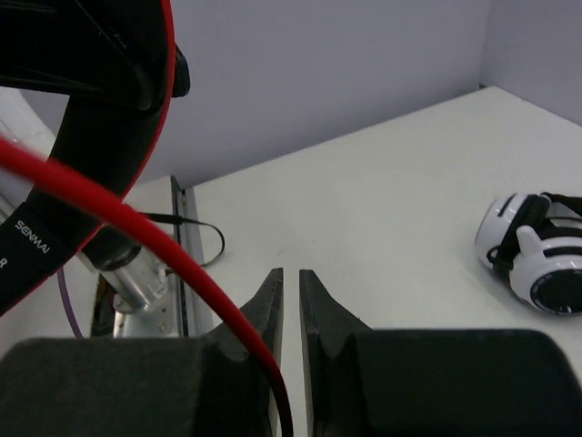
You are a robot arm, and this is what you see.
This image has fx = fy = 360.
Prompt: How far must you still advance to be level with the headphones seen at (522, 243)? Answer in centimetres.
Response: 14.2 centimetres

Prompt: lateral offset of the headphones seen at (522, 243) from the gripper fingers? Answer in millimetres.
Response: Right: 237 millimetres

